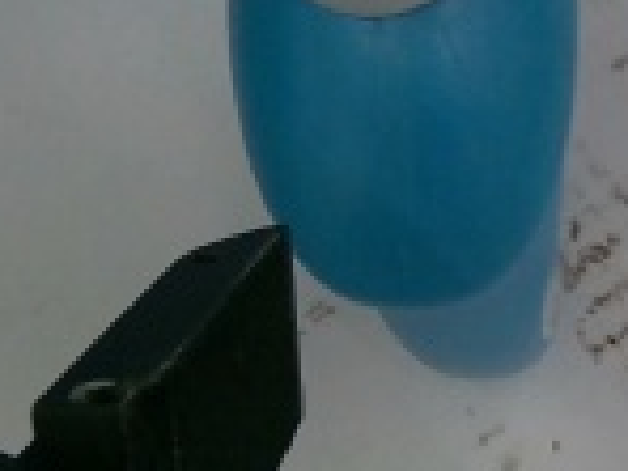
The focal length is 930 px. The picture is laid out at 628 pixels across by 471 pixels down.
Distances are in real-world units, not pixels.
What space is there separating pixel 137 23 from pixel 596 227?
0.170m

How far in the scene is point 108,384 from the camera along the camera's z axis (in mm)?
74

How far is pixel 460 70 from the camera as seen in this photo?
0.395 feet

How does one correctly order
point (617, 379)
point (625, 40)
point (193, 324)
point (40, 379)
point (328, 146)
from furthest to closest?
point (40, 379) → point (625, 40) → point (617, 379) → point (328, 146) → point (193, 324)

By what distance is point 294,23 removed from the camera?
4.91 inches

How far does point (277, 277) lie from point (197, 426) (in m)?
0.023

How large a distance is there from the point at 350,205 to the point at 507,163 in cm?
2.3

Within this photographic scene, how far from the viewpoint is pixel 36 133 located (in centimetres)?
33.3

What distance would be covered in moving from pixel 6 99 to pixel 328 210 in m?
0.232

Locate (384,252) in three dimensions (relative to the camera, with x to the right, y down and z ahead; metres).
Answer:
(0.011, 0.002, 0.136)

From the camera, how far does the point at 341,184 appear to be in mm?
132

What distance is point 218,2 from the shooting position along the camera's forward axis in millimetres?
328

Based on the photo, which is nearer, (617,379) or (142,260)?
(617,379)

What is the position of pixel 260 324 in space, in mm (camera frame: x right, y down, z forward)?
(-5, 9, 93)

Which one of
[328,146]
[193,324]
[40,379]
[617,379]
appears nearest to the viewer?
[193,324]

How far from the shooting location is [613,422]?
262 millimetres

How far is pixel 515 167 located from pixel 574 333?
155 mm

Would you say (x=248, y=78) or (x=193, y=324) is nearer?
(x=193, y=324)

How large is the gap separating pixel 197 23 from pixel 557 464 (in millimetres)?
188

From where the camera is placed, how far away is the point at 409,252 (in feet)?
0.442

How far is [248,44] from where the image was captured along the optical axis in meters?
0.133

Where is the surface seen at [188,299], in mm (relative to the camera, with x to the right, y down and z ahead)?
(-11, 6, 88)
